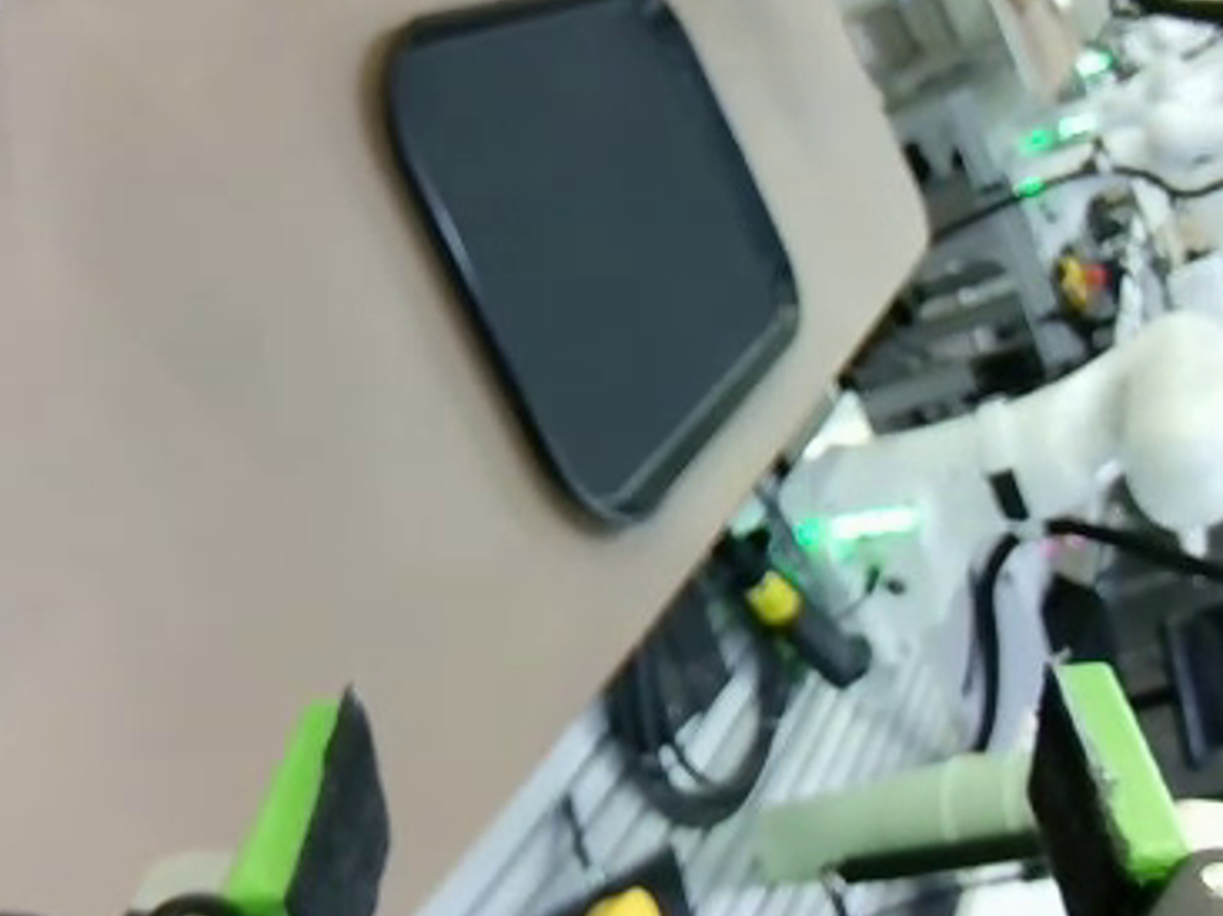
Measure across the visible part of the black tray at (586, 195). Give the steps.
Actual span: about 26.1 cm
Edges: (499, 6), (702, 442)
Apparent span = sqrt((702 - 499)^2 + (442 - 6)^2) = 481 px
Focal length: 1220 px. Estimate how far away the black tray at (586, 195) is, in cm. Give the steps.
Distance from the camera = focal length * actual span / apparent span = 1220 * 26.1 / 481 = 66.2 cm
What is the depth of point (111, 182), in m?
0.398
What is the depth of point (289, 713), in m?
0.389
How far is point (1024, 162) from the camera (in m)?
2.518
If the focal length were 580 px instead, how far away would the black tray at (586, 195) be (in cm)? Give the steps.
Distance from the camera = focal length * actual span / apparent span = 580 * 26.1 / 481 = 31.5 cm
